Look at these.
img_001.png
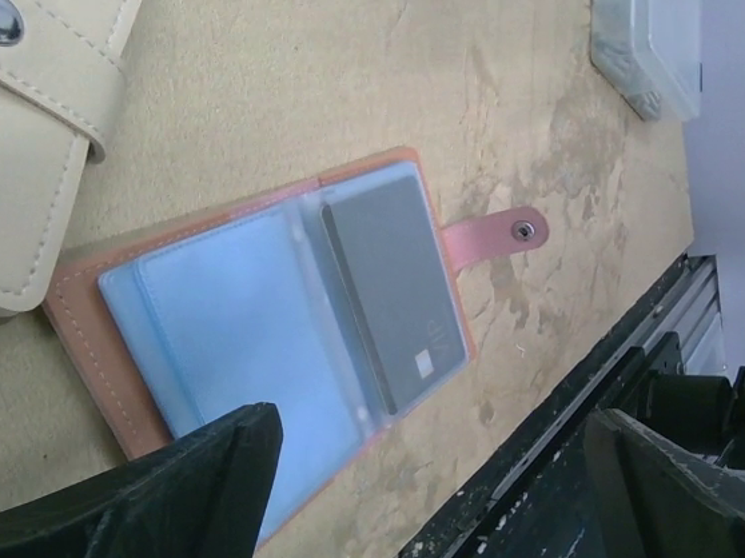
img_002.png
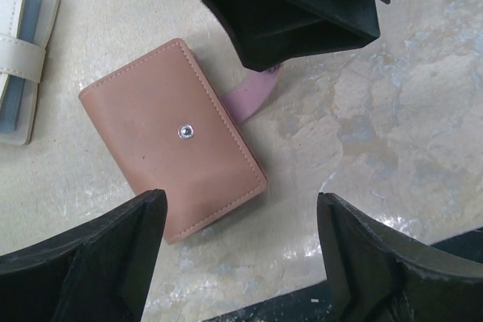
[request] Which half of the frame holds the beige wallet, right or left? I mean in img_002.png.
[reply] left
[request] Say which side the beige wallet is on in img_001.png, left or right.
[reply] left
